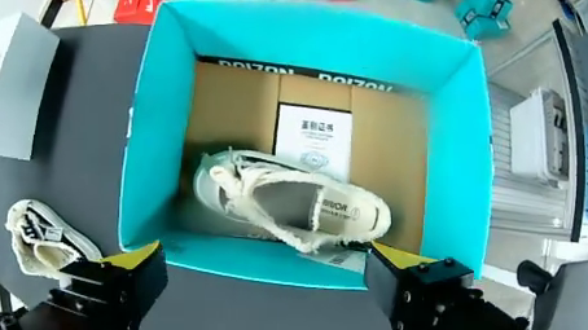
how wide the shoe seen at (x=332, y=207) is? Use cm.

about 8.0 cm

